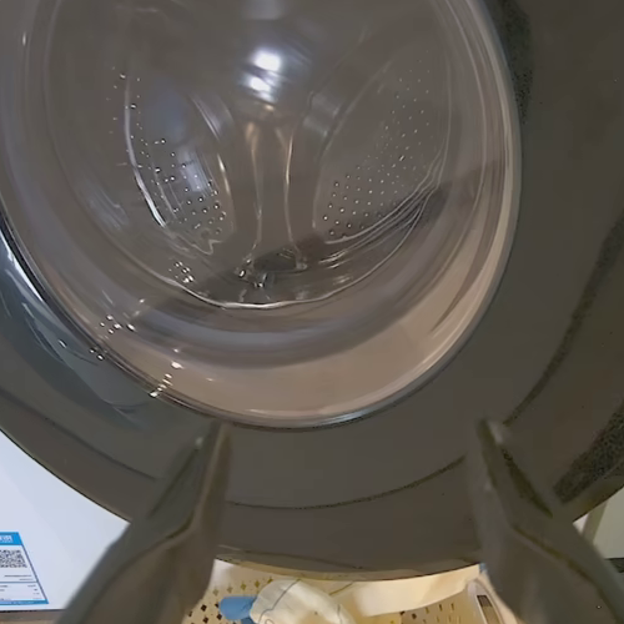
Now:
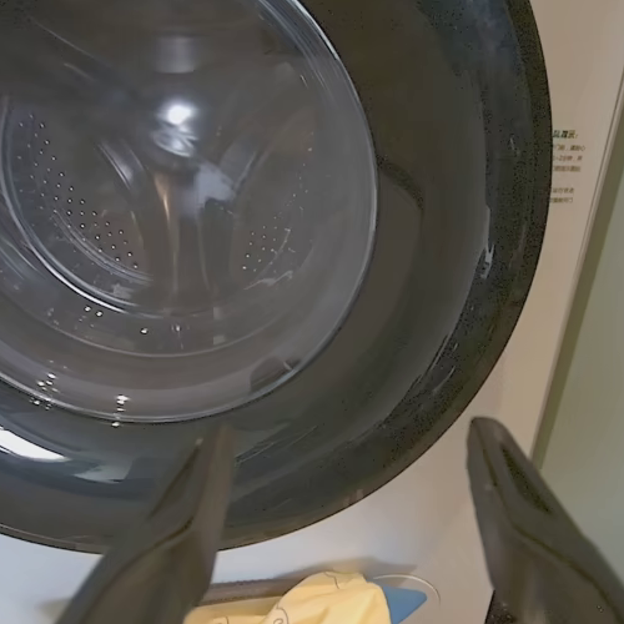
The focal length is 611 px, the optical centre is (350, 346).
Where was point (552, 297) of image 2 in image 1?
out of view
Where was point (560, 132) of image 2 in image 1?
out of view
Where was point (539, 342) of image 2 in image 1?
out of view
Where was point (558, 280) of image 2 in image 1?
out of view
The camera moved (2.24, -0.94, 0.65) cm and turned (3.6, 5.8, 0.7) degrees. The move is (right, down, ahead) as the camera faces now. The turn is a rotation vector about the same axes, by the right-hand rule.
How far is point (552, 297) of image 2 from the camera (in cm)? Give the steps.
Same point in image 1: out of view, so can't triangulate
Depth ≈ 43.2 cm
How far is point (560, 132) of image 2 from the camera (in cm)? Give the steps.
Same point in image 1: out of view, so can't triangulate
Depth ≈ 37.1 cm
